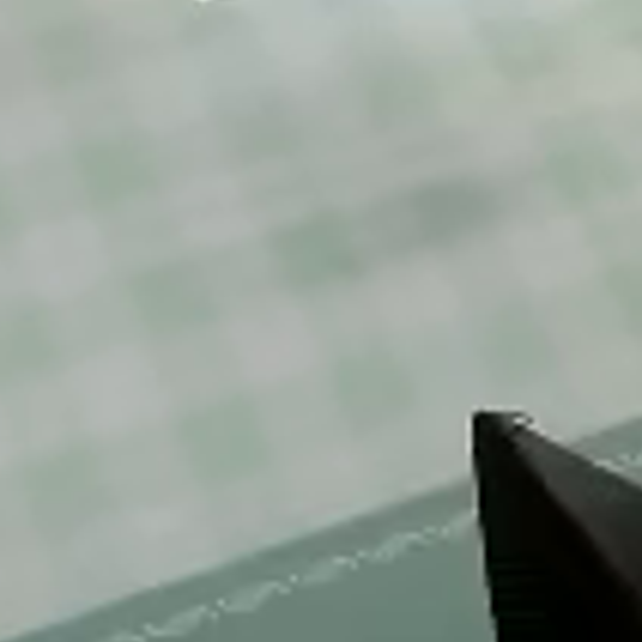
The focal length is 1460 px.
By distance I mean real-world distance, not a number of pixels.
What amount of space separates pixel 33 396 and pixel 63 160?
0.12 meters

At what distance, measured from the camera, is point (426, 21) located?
0.78m

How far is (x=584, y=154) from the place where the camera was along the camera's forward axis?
762mm

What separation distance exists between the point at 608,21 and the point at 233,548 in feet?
1.16

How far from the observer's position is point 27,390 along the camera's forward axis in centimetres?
67.8

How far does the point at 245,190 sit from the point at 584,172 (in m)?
0.18

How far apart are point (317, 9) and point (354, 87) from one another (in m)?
0.05

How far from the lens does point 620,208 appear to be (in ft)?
2.47

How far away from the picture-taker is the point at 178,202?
0.72 m

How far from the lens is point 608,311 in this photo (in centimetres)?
73.3

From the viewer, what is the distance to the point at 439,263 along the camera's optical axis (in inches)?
28.71

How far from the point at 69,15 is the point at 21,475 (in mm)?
248

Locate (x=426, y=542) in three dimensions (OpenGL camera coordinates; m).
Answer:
(0.048, -0.102, -0.683)

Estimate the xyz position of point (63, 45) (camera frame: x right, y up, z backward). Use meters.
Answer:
(-0.134, 0.143, -0.745)

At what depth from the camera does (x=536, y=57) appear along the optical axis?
2.553 ft

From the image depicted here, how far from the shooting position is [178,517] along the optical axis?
667 mm

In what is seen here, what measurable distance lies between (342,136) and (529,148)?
0.320 feet

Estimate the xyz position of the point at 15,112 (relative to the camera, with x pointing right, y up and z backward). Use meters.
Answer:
(-0.155, 0.106, -0.727)
